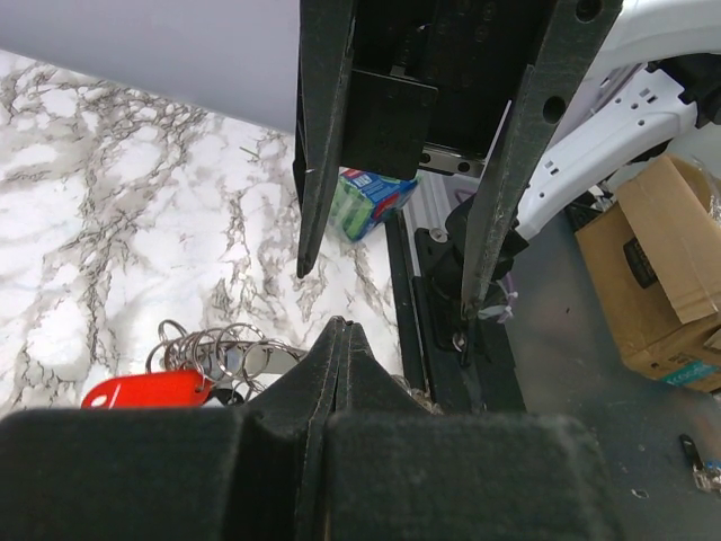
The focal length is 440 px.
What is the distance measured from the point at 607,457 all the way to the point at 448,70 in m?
0.53

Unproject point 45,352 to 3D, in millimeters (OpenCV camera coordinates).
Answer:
(-266, 64, 366)

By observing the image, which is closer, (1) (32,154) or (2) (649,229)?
(1) (32,154)

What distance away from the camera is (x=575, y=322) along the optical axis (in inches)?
25.79

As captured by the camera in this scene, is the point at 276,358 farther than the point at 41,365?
Yes

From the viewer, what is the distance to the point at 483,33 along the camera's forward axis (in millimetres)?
169

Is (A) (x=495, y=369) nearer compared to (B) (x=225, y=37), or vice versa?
(A) (x=495, y=369)

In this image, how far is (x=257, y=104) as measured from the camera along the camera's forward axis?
26.83 inches

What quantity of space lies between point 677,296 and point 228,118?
2.141 feet

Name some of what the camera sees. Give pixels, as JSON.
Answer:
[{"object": "red tag", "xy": [147, 390]}]

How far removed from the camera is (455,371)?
1.724 ft

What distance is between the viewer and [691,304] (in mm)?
527

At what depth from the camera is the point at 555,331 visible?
63.1 cm

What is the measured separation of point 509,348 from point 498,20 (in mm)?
476

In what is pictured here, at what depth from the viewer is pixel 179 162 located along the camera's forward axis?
0.56 m

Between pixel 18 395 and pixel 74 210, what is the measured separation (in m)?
0.20

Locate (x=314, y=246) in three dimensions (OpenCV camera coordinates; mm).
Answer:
(-18, -11, 164)

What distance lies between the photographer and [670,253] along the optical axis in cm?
57.4
